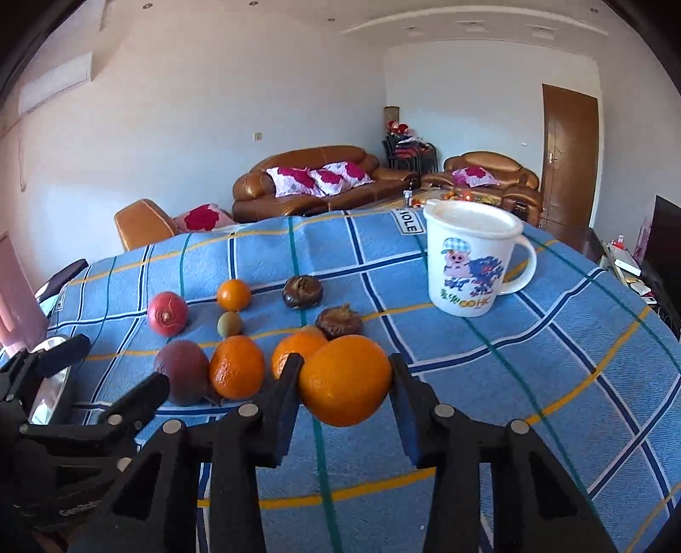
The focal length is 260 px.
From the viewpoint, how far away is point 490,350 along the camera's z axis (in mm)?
195

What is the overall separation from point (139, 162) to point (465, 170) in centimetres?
353.2

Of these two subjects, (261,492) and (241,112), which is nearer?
(261,492)

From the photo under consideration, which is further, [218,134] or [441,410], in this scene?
[218,134]

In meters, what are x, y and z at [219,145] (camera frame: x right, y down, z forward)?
(-1.220, -1.454, 2.072)

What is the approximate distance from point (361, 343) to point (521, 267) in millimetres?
246

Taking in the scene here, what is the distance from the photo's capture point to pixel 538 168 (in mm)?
2595

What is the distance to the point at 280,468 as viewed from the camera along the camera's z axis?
0.423 ft

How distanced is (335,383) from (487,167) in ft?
12.003

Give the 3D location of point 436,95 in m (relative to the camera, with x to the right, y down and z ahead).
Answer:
(1.426, -3.046, 2.991)

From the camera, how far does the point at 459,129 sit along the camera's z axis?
120.29 inches

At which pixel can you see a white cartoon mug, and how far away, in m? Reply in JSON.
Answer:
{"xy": [473, 260], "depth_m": 0.199}

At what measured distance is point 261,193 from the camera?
2.200 metres

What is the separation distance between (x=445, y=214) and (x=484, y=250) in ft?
0.201

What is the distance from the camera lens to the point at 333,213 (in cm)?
33.6

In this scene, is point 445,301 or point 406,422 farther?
point 445,301

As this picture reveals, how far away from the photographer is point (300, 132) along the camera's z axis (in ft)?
8.799

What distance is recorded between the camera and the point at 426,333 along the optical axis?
22.4cm
